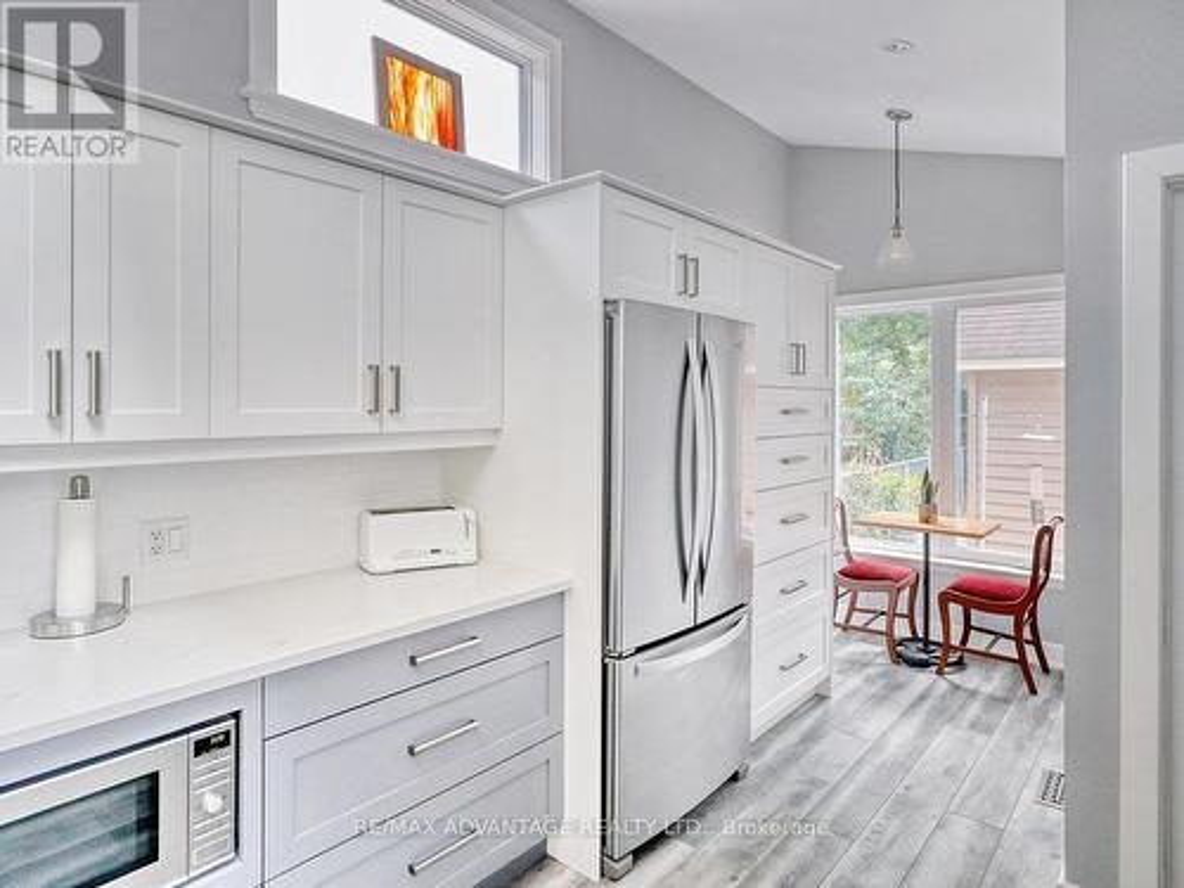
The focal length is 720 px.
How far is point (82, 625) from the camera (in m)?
1.715
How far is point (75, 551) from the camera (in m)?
1.730
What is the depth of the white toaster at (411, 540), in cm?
236.7
